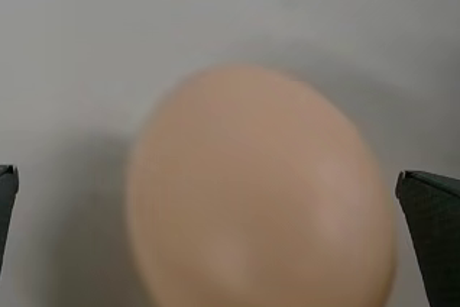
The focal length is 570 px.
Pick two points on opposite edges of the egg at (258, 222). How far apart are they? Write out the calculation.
Actual size ≈ 4.3 cm
Opposite edges: (140, 277), (377, 167)
Size in pixels = √((377 − 140)² + (277 − 167)²) = 261 px
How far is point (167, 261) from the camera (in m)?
0.088
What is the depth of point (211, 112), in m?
0.092
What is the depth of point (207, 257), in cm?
8.4
